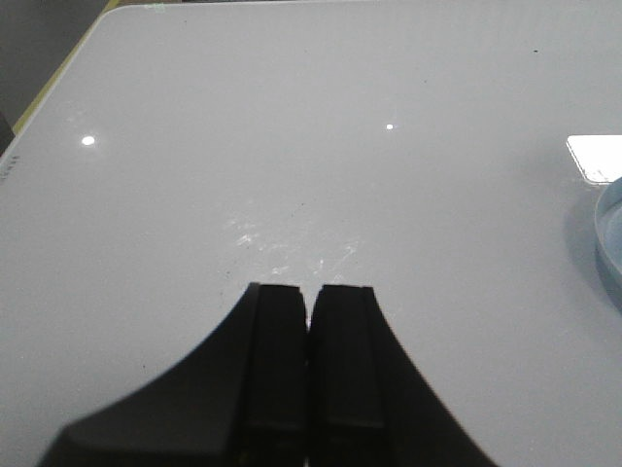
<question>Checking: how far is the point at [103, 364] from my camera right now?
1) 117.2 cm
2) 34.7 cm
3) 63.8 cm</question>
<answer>2)</answer>
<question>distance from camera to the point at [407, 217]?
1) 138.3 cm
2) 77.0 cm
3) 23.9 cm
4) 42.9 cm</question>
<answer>4)</answer>
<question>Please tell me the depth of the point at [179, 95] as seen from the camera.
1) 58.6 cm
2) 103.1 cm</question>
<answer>1)</answer>
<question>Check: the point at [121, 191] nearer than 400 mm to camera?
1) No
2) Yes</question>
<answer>1)</answer>
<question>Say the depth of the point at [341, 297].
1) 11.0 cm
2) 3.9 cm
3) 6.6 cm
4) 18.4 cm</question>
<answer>1)</answer>
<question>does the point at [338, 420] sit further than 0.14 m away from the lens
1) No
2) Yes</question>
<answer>1)</answer>
